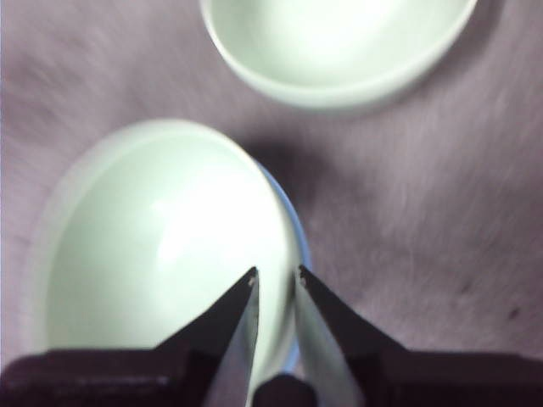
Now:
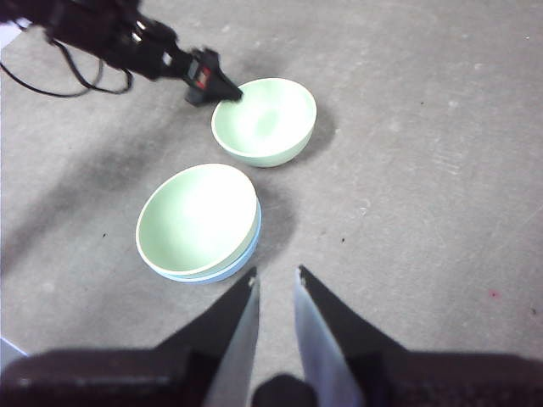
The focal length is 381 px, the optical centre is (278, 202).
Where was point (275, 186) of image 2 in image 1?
[352, 157]
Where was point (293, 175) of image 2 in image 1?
[395, 129]
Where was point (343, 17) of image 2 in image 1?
out of view
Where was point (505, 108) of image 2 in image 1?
out of view
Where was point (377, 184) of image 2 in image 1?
out of view
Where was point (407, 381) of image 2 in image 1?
on the gripper
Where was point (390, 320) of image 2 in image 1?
out of view
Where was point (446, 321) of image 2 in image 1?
out of view
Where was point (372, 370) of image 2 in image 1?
on the gripper
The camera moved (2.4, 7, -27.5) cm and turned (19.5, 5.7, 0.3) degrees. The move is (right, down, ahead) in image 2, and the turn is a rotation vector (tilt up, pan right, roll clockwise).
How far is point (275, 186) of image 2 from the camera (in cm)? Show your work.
Same point in image 1: (352, 157)
Lens distortion: small
Without the rotation = (352, 157) rotated by (-19.5, -5.7, -0.3) degrees = (314, 288)
Disparity in y = 288 - 186 = 102 px
Pixels from centre = 288 - 202 = 86 px
Depth = (focal length * move down - pixels from centre * move ahead) / disparity = (381 * 7 - 86 * (-27.5)) / 102 = (2667 - (-2365)) / 102 = 5032 / 102 = 49.3 cm
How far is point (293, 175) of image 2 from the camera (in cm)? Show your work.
Same point in image 1: (395, 129)
Lens distortion: small
Without the rotation = (395, 129) rotated by (-19.5, -5.7, -0.3) degrees = (354, 260)
Disparity in y = 260 - 175 = 85 px
Pixels from centre = 260 - 202 = 58 px
Depth = (focal length * move down - pixels from centre * move ahead) / disparity = (381 * 7 - 58 * (-27.5)) / 85 = (2667 - (-1595)) / 85 = 4262 / 85 = 50.1 cm
